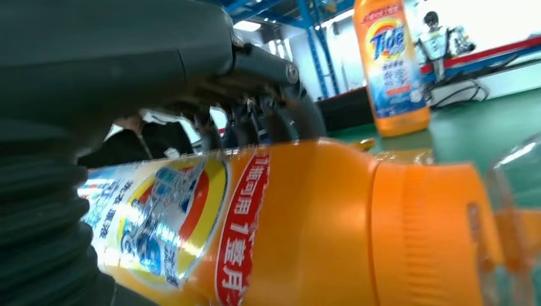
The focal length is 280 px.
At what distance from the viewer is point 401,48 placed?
42.2 centimetres

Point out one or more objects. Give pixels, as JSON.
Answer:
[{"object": "standing bottle", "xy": [391, 64]}]
